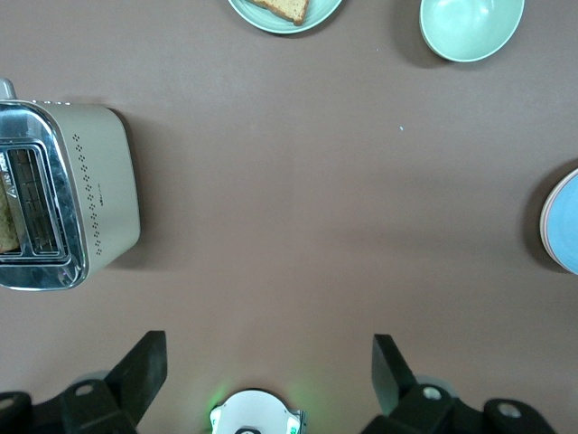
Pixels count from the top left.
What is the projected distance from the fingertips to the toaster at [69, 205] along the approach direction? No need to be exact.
approx. 29 centimeters
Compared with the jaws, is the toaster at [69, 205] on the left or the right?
left
